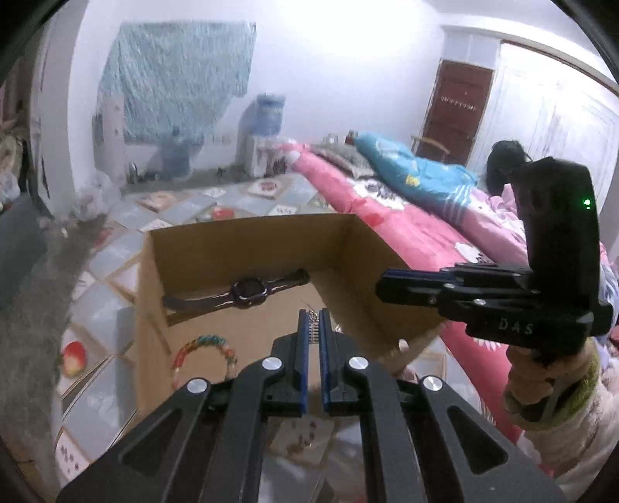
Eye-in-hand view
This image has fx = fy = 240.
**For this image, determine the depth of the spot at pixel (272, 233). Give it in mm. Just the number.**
318

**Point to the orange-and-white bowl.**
orange-and-white bowl not found

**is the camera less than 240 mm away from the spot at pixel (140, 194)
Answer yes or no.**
no

